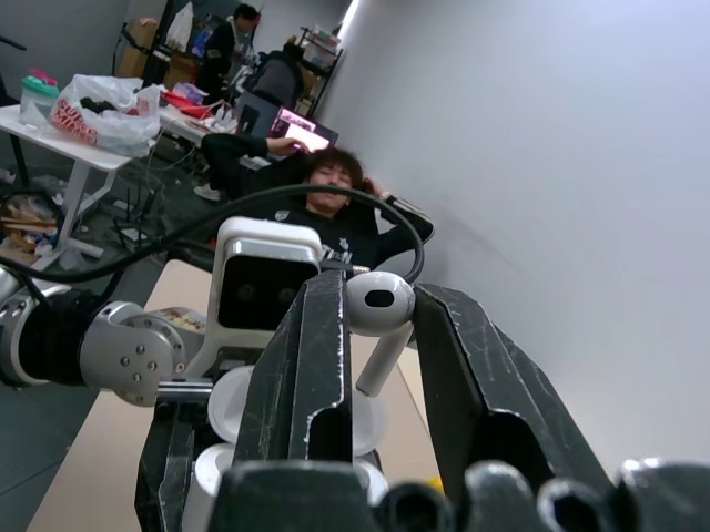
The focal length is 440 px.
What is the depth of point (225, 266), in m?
0.172
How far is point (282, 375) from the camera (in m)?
0.065
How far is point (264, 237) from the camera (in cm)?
17.9
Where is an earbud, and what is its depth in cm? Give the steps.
Location: (381, 298)
Edge pixels: (381, 272), (381, 335)
Size in the image = 335 - 272 = 63 px
Actual size ≈ 1.5 cm
Depth = focal length × actual size / size in the image = 440 × 1.5 / 63 = 10.5 cm
